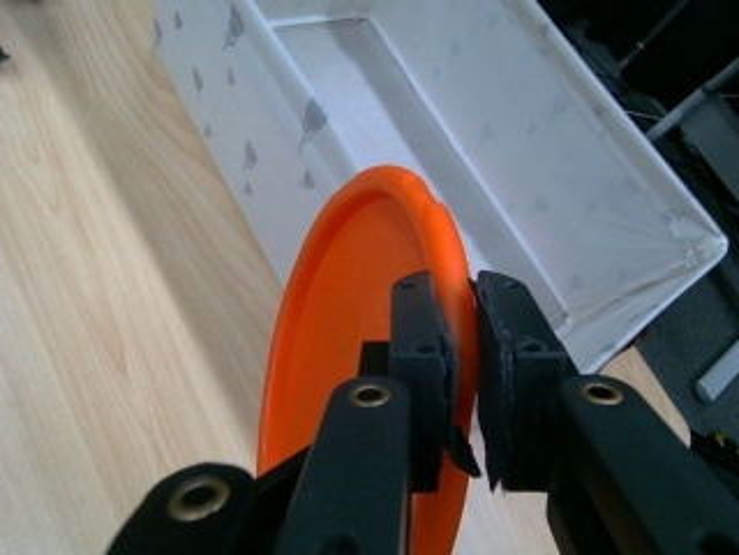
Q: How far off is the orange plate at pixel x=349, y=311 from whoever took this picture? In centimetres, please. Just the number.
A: 21.1
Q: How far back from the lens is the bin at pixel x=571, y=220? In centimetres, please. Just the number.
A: 50.0
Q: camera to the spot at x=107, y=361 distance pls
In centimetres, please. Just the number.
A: 38.9
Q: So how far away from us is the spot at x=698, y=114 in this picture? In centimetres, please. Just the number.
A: 150.1
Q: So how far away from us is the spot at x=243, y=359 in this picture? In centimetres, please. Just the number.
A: 42.0
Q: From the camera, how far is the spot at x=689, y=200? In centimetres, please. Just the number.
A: 39.4
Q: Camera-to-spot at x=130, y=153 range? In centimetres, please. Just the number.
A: 46.4
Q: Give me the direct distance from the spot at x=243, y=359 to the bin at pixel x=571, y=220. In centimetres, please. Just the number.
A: 34.3
